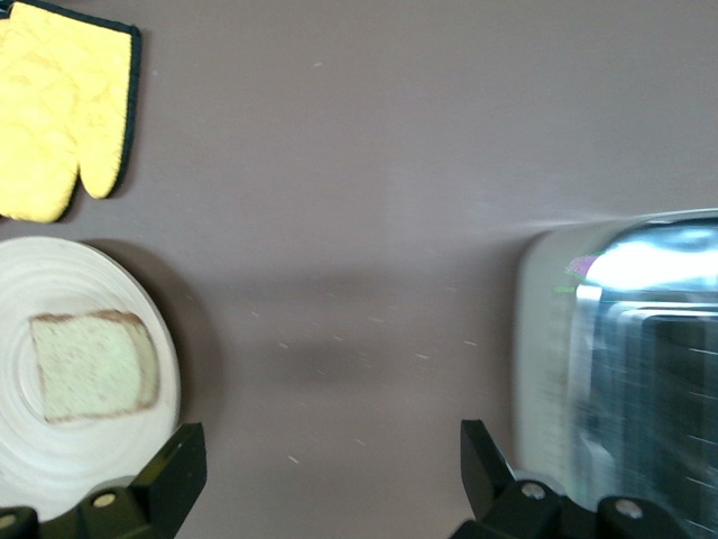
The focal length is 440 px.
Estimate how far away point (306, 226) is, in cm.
43.6
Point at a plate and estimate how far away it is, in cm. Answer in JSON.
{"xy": [53, 465], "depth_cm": 49.1}
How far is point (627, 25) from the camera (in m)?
0.38
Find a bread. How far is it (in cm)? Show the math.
Location: (95, 356)
Endpoints: (91, 312), (101, 417)
Size in the image = √((101 − 91)² + (417 − 312)²) = 105 px
Actual size ≈ 11.7 cm
Depth = focal length × actual size ÷ size in the image = 440 × 11.7 ÷ 105 = 49.0 cm
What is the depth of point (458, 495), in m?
0.43
